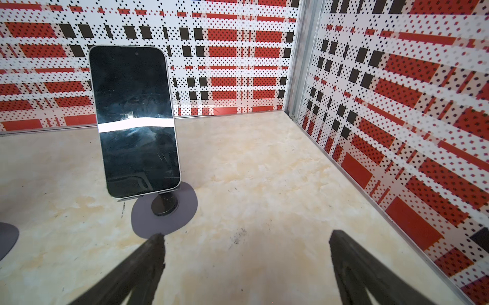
Seen from the wrist camera, should the robot steer its gripper right or left to approach the dark phone?
left
Which way should the dark phone slide to reach the nearer side edge of the photo, left or right?
left
